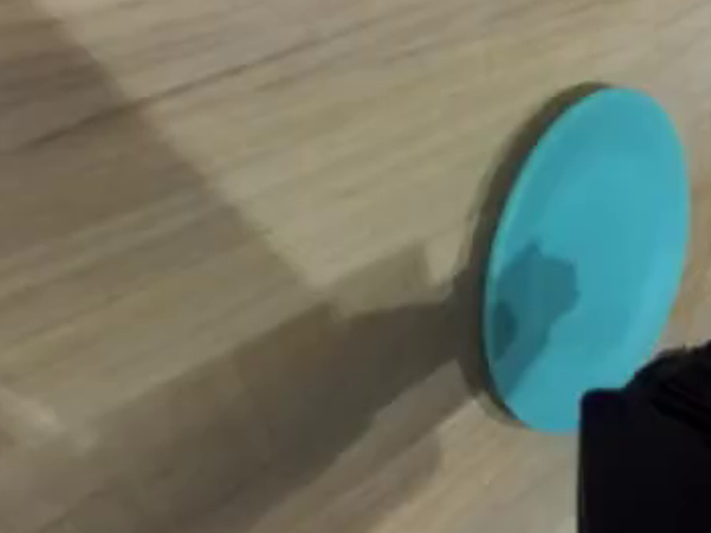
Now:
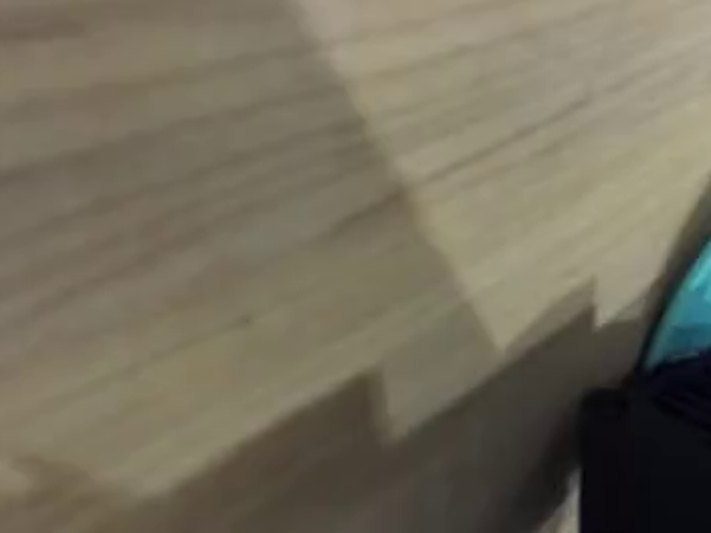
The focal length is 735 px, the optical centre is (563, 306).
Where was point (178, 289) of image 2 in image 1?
out of view
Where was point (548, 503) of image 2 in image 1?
[390, 411]
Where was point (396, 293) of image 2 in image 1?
[120, 201]
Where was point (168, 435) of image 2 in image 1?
out of view
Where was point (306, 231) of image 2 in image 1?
out of view
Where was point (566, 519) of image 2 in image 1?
[424, 430]
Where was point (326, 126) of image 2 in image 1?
out of view
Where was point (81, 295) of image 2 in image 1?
out of view
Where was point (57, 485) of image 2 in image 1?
out of view
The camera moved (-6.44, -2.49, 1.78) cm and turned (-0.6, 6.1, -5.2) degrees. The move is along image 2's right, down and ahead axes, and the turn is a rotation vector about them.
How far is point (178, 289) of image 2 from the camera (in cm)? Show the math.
Same point in image 1: out of view, so can't triangulate
Estimated depth ~ 7.1 cm
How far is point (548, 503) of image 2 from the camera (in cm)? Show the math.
Same point in image 1: (390, 411)
Lens distortion: small
Corrected for the turn = (390, 411) rotated by (0.6, -6.1, 5.2) degrees = (296, 386)
Disparity in x = 296 - 548 = -252 px
Pixels from centre = 296 - 563 = -267 px
Depth = (focal length * move right - pixels from centre * move ahead) / disparity = (735 * (-6.44) - (-267) * 1.78) / (-252) = (-4733.4 - (-475.26)) / (-252) = -4258.14 / (-252) = 16.9 cm
